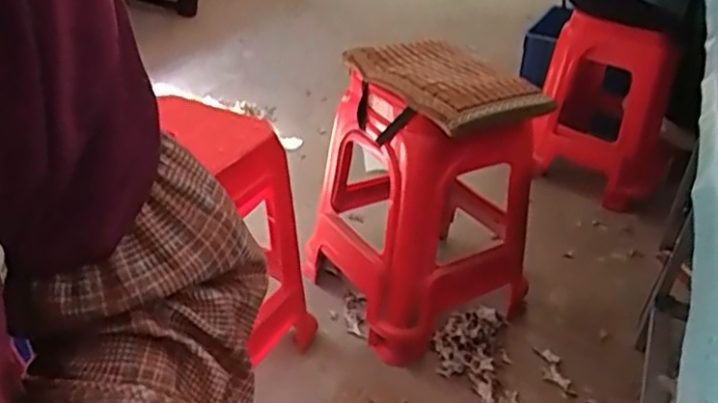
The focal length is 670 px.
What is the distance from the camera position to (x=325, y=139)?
226.0 centimetres

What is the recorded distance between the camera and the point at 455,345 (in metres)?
1.359

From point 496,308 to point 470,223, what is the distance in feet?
0.916

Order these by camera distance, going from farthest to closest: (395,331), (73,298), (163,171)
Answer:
(395,331) → (163,171) → (73,298)

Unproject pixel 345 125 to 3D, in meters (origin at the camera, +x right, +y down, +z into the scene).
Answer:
(-0.029, -0.159, 1.407)

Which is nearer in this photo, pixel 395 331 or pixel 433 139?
pixel 433 139

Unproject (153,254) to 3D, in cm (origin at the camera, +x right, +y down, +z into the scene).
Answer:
(-9.3, 2.4, 30.5)

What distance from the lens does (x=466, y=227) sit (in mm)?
1662

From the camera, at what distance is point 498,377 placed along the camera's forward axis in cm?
130.7

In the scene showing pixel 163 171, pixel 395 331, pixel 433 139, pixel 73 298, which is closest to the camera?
pixel 73 298

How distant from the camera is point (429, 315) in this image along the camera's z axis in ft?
4.249

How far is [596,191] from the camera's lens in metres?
1.864

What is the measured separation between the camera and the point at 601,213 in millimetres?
1902

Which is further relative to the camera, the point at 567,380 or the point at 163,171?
the point at 567,380

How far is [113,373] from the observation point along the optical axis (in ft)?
0.981

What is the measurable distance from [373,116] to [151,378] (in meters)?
1.014

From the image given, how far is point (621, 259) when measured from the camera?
1722mm

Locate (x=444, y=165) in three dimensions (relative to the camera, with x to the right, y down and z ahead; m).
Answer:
(0.151, -0.064, 1.191)

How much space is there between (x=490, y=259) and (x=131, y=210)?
1.122 m

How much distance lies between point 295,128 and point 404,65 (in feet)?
3.671

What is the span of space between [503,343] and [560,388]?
14.2cm

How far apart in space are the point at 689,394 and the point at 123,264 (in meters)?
0.276
